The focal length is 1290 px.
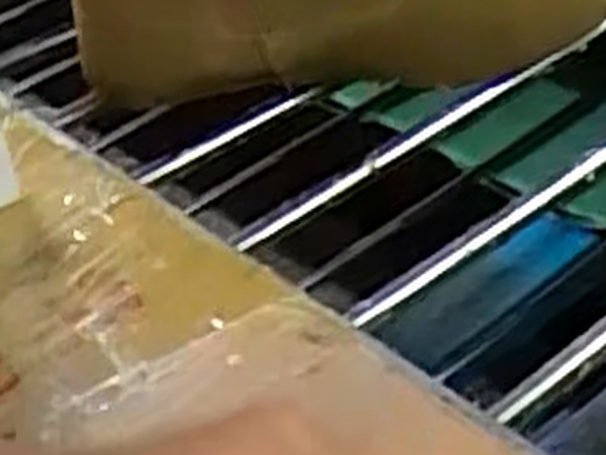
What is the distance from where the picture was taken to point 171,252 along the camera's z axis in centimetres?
47.8

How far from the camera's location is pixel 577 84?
104.2 cm

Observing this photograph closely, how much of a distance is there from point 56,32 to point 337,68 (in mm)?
149

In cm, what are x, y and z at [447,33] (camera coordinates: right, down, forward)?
(7.2, -9.6, 63.5)

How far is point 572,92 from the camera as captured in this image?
1052mm

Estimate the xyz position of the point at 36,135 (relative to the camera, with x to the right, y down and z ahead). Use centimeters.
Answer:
(-11.4, -3.9, 54.7)

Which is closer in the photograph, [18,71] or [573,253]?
[18,71]

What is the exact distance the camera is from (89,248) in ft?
1.62

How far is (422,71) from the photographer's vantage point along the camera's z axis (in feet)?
2.19

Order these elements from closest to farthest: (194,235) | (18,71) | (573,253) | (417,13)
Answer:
(194,235)
(417,13)
(18,71)
(573,253)

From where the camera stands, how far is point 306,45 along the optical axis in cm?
62.8

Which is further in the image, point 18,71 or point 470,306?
point 470,306

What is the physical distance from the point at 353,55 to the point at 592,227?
15.59 inches

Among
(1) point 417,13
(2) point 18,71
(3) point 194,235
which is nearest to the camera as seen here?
(3) point 194,235

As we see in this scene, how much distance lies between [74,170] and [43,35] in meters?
0.18

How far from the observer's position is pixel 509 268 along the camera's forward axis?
992mm

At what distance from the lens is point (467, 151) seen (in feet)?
3.50

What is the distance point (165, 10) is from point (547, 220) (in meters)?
0.44

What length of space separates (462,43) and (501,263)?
364 mm

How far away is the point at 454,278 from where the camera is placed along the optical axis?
3.185 feet

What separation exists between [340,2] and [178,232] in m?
0.18

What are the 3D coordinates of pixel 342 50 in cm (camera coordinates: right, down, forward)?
(2.0, -8.9, 63.9)

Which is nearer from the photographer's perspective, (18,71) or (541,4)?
(541,4)
